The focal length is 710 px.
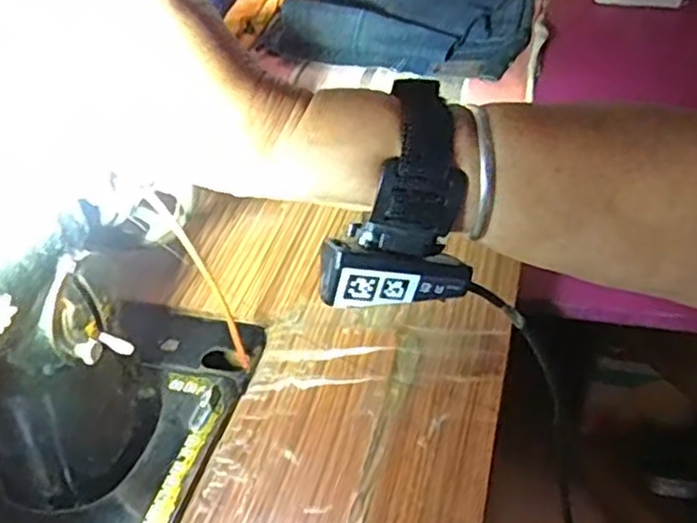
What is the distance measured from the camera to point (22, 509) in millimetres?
430

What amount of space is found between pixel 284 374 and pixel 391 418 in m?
0.086

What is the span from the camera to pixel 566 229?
12.06 inches

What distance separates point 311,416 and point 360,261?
170mm

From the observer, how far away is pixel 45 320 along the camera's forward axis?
366 mm

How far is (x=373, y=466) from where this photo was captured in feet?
1.400

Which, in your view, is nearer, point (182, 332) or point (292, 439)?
point (292, 439)

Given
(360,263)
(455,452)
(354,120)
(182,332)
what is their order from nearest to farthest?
(354,120)
(360,263)
(455,452)
(182,332)

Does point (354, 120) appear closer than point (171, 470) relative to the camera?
Yes

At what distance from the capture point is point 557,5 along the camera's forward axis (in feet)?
3.267

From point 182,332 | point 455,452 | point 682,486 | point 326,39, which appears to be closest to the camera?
point 455,452

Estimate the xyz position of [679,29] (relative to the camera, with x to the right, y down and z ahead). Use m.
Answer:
(0.444, -0.312, 0.929)

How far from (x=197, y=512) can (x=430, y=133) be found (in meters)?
0.263

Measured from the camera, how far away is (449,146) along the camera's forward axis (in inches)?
11.72

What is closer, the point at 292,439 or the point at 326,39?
the point at 292,439

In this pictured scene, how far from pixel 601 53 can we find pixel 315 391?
0.708 m

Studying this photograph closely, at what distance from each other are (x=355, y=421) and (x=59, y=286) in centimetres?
19.3

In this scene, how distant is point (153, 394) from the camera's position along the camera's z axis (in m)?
0.483

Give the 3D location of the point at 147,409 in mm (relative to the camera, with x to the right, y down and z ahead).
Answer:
(-130, 97, 475)

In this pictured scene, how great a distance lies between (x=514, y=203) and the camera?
0.303 meters

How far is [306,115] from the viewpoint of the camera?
0.290 meters

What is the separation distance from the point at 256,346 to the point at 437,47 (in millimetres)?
515

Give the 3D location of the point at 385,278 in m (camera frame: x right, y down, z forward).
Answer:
(0.018, 0.008, 0.333)
